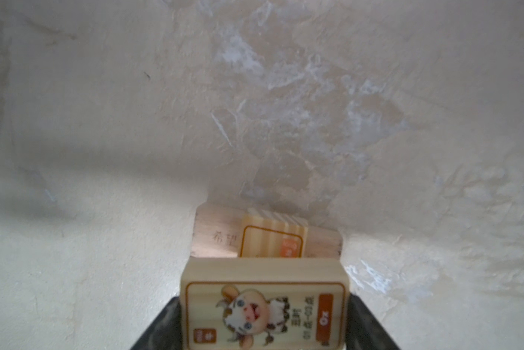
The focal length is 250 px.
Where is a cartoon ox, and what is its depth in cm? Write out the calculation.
Position in the image: (254, 315)
Endpoints: (245, 349), (257, 290)
Span in the image = √((257 - 245)² + (349 - 290)²) = 60 px
Physical span ≈ 2.1 cm
Distance = focal length · physical span / span in the image = 250 · 2.1 / 60 = 8.8 cm
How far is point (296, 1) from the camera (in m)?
0.129
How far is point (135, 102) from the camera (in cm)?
14.3
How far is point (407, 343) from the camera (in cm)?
13.7
